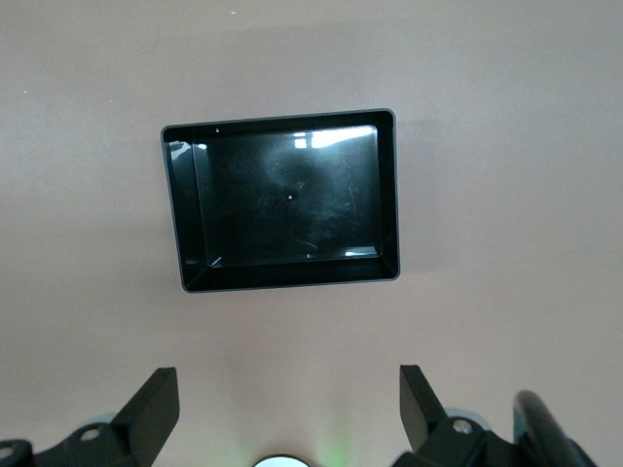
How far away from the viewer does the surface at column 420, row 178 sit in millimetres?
614
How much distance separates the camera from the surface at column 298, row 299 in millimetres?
664
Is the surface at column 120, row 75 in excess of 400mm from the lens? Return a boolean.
true
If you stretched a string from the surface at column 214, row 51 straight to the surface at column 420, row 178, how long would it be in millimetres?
384
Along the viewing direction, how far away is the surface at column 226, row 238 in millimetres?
647
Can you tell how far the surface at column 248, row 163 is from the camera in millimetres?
621
